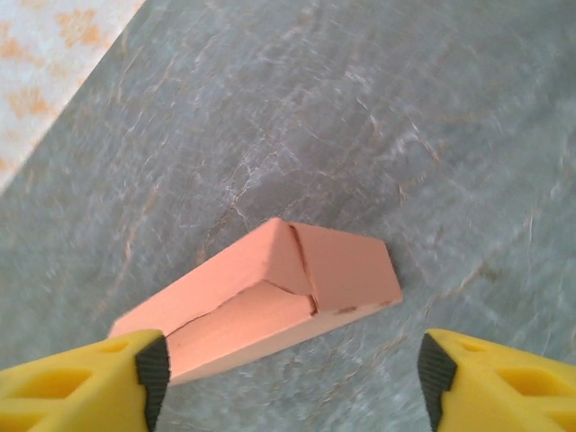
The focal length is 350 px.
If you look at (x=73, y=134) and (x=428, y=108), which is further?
(x=73, y=134)

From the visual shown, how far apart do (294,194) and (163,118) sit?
19.9 cm

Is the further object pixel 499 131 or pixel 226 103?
pixel 226 103

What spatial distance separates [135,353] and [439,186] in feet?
0.670

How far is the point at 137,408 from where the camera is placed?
0.076 metres

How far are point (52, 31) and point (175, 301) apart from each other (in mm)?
441

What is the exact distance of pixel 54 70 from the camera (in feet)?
1.560

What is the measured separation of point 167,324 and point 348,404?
0.139 meters

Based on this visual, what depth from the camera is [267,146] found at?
1.001 ft

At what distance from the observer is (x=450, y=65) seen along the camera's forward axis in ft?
0.765

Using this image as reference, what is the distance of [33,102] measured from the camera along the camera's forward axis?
500 mm

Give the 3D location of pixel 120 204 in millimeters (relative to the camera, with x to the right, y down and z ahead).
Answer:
(-200, -10, 409)

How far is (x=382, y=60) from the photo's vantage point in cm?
26.0

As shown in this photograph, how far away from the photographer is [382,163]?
9.80 inches

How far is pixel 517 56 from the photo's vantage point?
0.213 metres

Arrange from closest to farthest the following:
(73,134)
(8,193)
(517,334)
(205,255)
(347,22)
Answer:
(517,334)
(347,22)
(205,255)
(73,134)
(8,193)

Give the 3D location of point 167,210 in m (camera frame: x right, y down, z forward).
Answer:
(-0.128, -0.003, 0.363)
